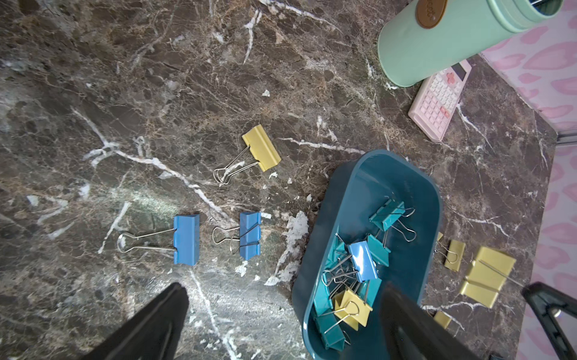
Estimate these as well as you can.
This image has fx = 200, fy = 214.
Can you confirm the teal clip at (389, 213) lies to the right of the end effector? Return JSON.
Answer: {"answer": true}
how much sideways and how much vertical for the gripper to target the yellow binder clip at (257, 140)
Use centimeters. Round it. Return JSON. Positive means right and up.
Answer: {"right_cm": -3, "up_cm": 2}
Are my fingertips within 8cm of the blue binder clip at (187, 225)? Return JSON.
Answer: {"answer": false}
What advance is still needed to bring the fingertips level with the yellow binder clip at (257, 140) in centimeters? Round it. Return JSON.
Answer: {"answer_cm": 18}
